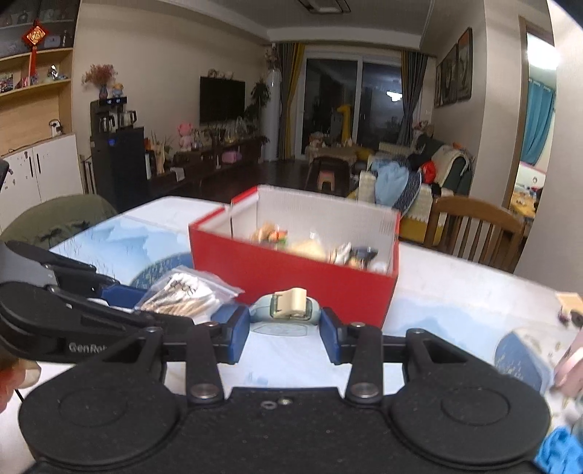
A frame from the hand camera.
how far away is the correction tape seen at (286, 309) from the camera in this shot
~0.12 meters

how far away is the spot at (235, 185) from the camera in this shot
~3.35 meters

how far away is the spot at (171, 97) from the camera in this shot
~2.66 meters

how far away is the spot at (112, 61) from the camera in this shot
~1.75 meters

